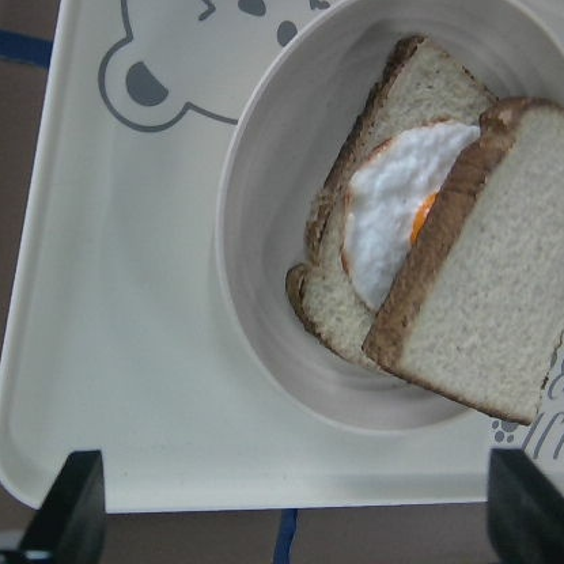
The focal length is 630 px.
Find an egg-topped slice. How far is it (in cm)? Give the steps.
Position in the image: (401, 218)
Endpoints: (348, 271), (434, 124)
Apparent size = √((434 − 348)² + (271 − 124)²) = 170 px
Actual size ≈ 6.8 cm
Distance = focal length × actual size / apparent size = 630 × 6.8 / 170 = 25.2 cm
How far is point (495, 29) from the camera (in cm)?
27.3
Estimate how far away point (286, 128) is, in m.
0.260
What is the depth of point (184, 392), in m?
0.268
